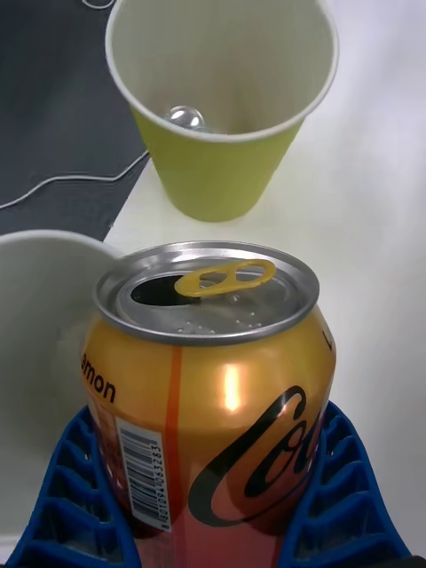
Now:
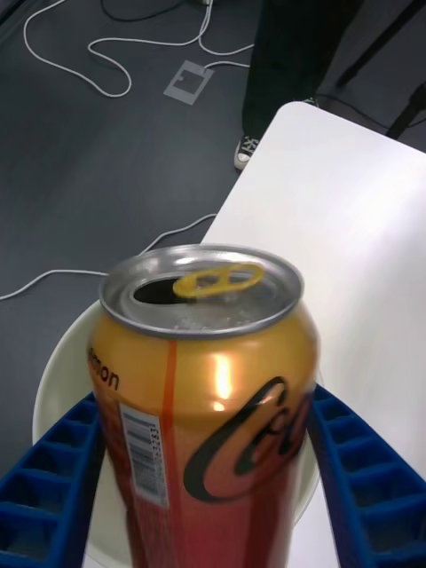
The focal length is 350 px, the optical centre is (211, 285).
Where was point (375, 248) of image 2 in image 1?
[366, 54]
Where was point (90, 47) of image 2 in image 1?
out of view
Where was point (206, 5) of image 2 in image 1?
out of view
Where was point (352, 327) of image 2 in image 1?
[348, 116]
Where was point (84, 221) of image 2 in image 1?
[80, 131]
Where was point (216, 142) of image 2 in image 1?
hidden
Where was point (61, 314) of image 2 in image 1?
[66, 219]
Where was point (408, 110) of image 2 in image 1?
out of view
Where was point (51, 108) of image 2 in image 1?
[34, 22]
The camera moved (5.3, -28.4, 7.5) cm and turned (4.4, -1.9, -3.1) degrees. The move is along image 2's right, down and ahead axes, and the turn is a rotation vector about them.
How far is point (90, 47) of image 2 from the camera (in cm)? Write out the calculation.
Same point in image 1: out of view, so can't triangulate
Estimated depth ≈ 169.3 cm
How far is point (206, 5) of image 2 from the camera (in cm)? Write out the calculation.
Same point in image 1: out of view, so can't triangulate
Estimated depth ≈ 180.9 cm
